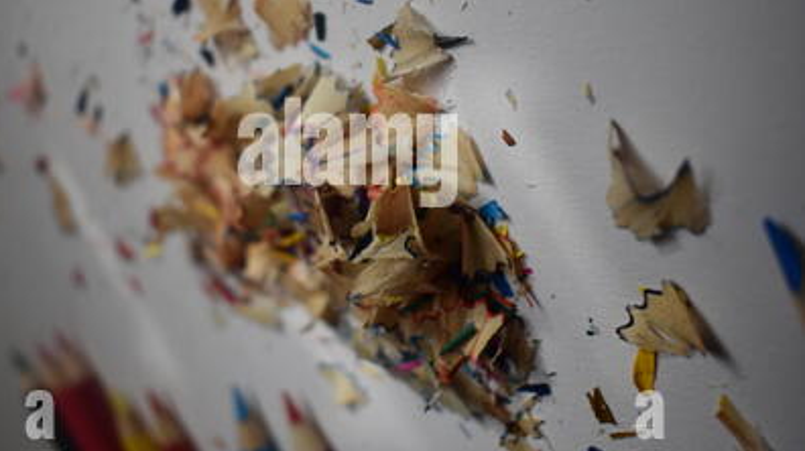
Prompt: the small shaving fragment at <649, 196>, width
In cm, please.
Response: 2.2cm.

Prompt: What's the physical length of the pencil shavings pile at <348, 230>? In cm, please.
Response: 10.7cm.

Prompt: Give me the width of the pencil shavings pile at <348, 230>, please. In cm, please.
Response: 6.8cm.

